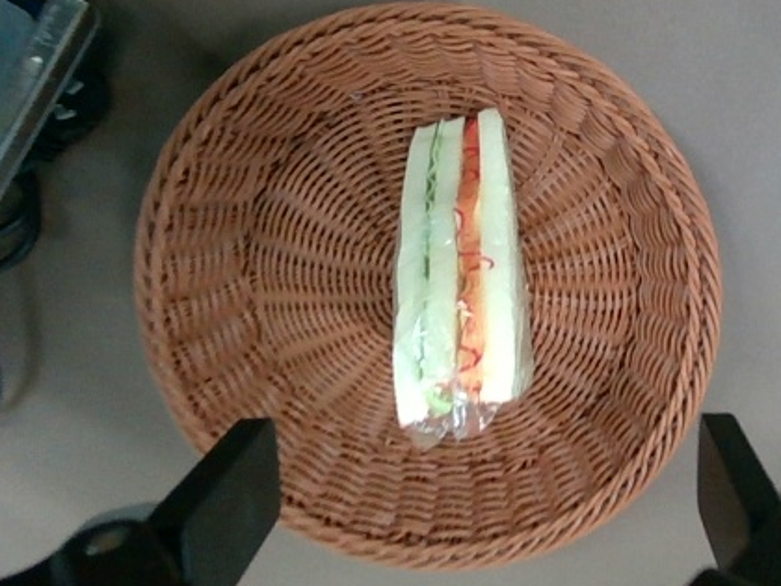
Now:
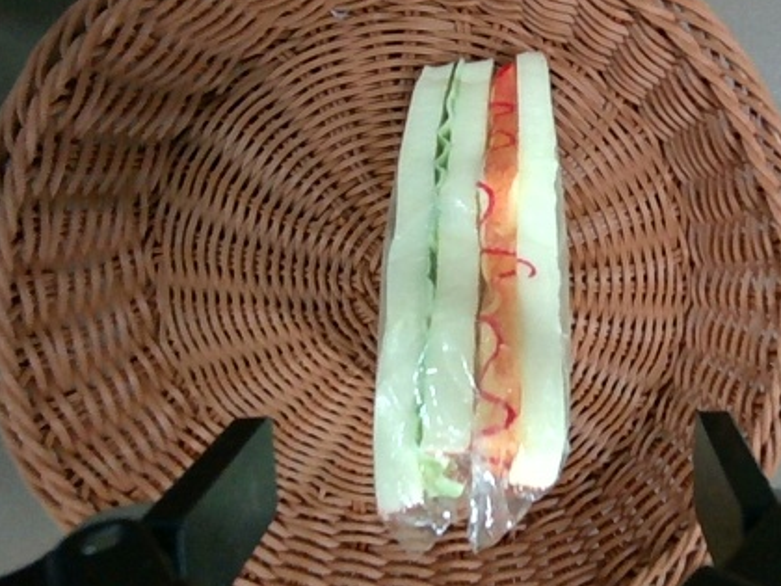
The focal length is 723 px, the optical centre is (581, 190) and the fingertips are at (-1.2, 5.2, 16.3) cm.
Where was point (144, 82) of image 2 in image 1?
[231, 163]
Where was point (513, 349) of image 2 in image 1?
[478, 316]
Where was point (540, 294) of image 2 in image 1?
[497, 279]
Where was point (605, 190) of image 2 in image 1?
[560, 200]
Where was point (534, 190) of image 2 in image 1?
[492, 209]
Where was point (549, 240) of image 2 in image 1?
[503, 242]
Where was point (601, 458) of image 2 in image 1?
[588, 400]
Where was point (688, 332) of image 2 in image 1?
[640, 299]
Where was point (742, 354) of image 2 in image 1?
[672, 309]
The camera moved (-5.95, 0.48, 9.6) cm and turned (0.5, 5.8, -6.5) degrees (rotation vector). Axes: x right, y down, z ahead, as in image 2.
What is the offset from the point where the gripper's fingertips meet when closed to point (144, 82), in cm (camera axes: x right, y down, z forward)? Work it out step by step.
In image 1: (231, 163)
Lens distortion: small
Corrected for the turn = (231, 163) rotated by (-0.5, -5.8, 6.5) degrees = (141, 122)
Shift in y = 122 - 82 = 40 px
Pixels from centre = 122 - 190 = -68 px
Depth = (focal length * move down - pixels from centre * move ahead) / shift = (723 * 0.48 - (-68) * 9.6) / 40 = (347.04 - (-652.8)) / 40 = 999.84 / 40 = 25.0 cm
Right of the camera ≈ -15.3 cm
Down from the camera ≈ -3.7 cm
Offset = (right, down, depth) - fingertips = (-15.3, -3.7, 25.0) - (-1.2, 5.2, 16.3) = (-14.1, -8.9, 8.7) cm
If I closed now, would that point be between the fingertips? no
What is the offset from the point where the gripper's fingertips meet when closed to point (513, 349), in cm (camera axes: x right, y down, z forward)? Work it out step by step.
In image 1: (478, 316)
Lens distortion: small
Corrected for the turn = (478, 316) rotated by (-0.5, -5.8, 6.5) degrees = (387, 308)
Shift in x = 387 - 513 = -126 px
Pixels from centre = 387 - 581 = -194 px
Depth = (focal length * move right - pixels from centre * move ahead) / shift = (723 * (-5.95) - (-194) * 9.6) / (-126) = (-4301.85 - (-1862.4)) / (-126) = -2439.45 / (-126) = 19.4 cm
Right of the camera = (x - centre x) * depth / focal length = (513 - 581) * 19.4 / 723 = -1.8 cm
Down from the camera = (y - centre y) * depth / focal length = (349 - 190) * 19.4 / 723 = 4.3 cm
Offset = (right, down, depth) - fingertips = (-1.8, 4.3, 19.4) - (-1.2, 5.2, 16.3) = (-0.6, -0.9, 3.1) cm
If I closed now, would that point be between the fingertips? no
